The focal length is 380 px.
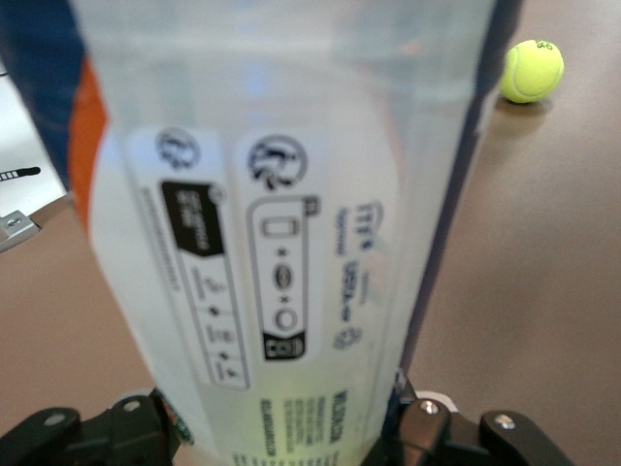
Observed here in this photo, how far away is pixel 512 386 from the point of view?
0.208 metres

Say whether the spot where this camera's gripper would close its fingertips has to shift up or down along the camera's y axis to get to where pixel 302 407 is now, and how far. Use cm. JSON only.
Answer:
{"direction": "up", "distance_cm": 2.6}

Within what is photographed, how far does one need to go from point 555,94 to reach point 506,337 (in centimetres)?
37.2

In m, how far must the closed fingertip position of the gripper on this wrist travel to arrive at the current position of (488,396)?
0.117

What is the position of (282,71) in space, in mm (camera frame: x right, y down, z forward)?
(-4, -22, 49)

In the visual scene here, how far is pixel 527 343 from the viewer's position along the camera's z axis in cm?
22.6

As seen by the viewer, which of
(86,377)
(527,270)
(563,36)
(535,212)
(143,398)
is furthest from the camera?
(563,36)

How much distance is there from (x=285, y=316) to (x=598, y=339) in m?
0.240

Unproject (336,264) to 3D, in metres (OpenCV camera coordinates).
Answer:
(0.004, 0.005, 0.063)

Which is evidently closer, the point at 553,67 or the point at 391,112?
the point at 391,112

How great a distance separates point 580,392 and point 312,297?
21.3 cm

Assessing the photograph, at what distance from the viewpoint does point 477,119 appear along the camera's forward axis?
6.4cm

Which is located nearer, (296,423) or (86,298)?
(296,423)

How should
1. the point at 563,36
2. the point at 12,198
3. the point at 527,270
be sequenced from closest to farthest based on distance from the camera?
the point at 527,270
the point at 12,198
the point at 563,36

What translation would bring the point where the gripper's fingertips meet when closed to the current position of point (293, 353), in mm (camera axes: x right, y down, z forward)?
(6, -40, -93)

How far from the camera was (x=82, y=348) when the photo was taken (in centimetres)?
25.1

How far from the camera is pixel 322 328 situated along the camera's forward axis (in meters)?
0.070

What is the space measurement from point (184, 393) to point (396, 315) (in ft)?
0.165

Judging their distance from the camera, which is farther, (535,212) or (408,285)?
(535,212)

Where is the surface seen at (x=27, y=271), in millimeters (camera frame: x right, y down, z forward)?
(-238, 28, 310)

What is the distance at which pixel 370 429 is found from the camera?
0.093 metres

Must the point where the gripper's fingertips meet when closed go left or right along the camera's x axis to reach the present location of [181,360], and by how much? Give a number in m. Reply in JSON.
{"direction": "left", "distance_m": 0.017}

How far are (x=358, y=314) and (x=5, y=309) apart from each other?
0.323 m

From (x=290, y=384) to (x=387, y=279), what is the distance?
0.029 m

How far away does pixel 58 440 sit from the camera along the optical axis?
9.8 cm

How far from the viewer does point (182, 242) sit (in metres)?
0.061

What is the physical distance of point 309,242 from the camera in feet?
0.198
